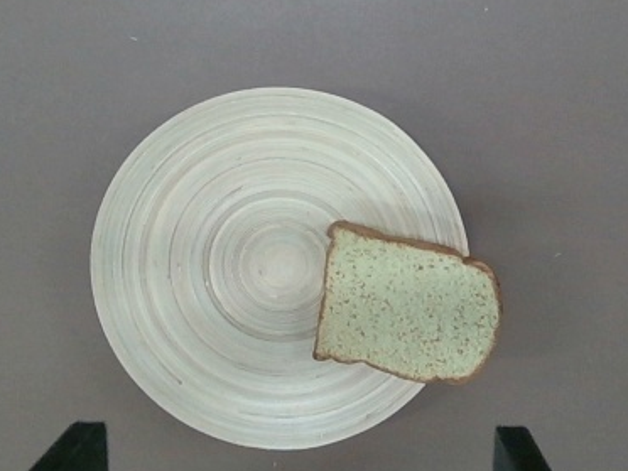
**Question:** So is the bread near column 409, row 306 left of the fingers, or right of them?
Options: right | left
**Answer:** right

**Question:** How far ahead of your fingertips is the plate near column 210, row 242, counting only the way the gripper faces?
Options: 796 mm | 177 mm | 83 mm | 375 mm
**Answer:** 375 mm

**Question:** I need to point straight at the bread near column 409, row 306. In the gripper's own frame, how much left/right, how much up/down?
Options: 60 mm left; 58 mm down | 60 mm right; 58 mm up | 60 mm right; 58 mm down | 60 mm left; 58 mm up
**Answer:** 60 mm right; 58 mm down

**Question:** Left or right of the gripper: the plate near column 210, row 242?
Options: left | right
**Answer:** left

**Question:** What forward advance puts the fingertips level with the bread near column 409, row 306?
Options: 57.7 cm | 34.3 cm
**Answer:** 34.3 cm

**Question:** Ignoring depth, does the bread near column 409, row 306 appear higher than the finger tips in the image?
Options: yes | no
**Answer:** yes

